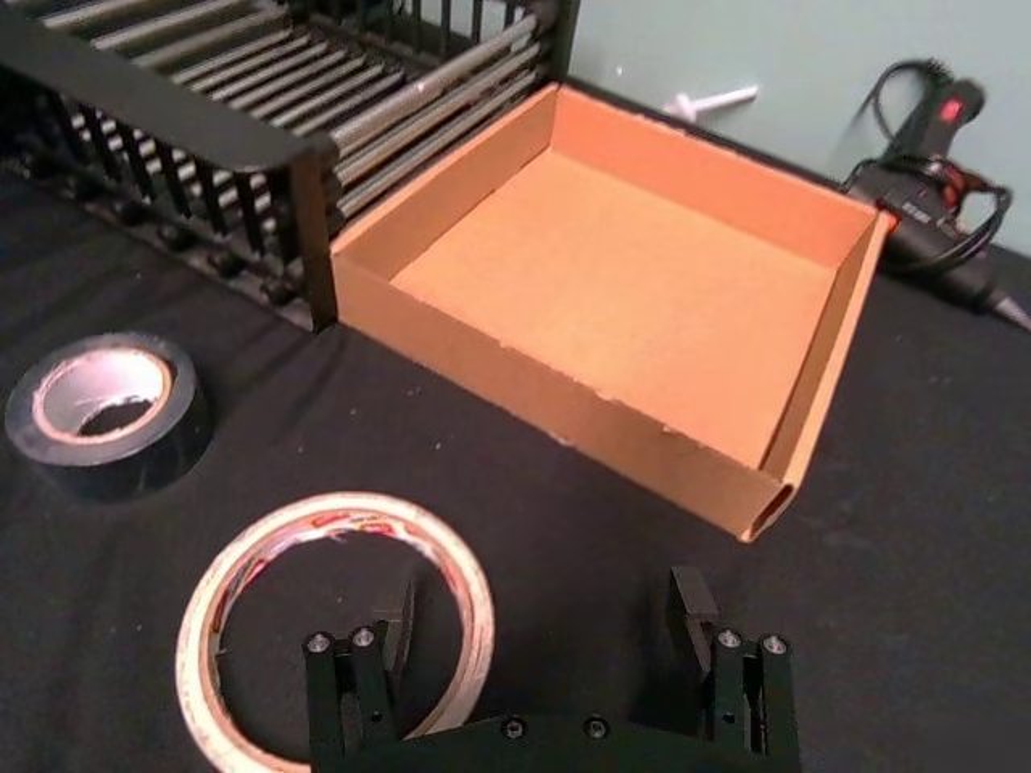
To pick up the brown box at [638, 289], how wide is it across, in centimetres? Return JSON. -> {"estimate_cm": 20.1}
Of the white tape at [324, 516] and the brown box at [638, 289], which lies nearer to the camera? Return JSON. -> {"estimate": "white tape"}
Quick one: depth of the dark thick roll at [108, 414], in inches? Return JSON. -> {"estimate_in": 9.5}
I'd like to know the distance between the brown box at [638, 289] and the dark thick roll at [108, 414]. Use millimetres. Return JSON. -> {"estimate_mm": 241}
